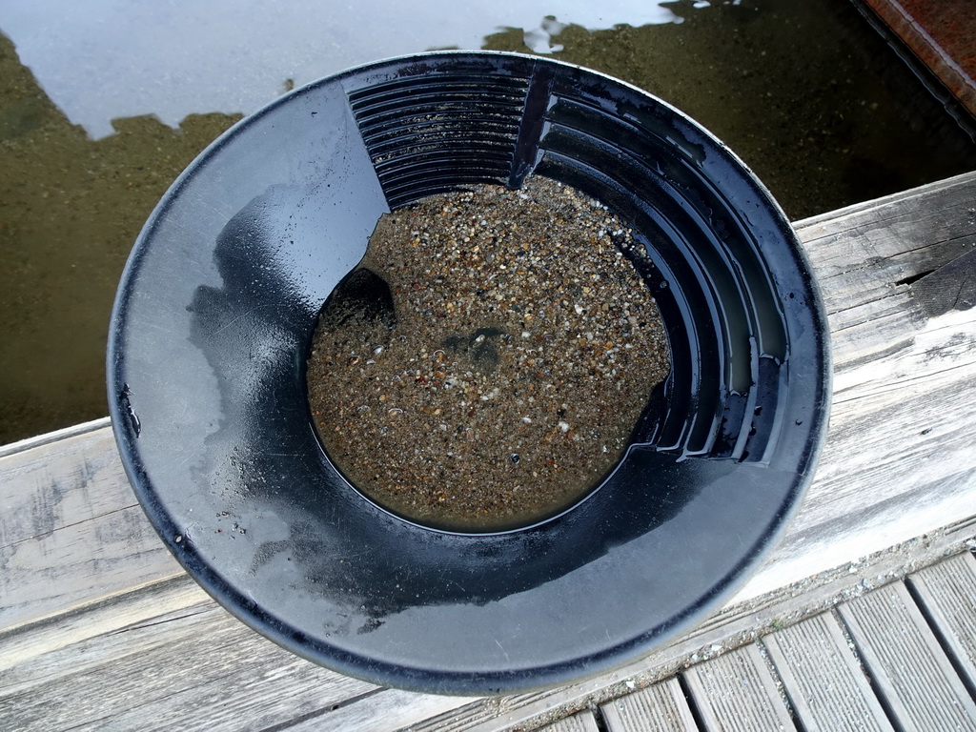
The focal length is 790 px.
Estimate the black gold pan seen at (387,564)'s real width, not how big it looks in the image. 0.330 metres
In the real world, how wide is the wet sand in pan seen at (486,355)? 0.184 metres
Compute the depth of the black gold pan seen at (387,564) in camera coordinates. 0.356 metres
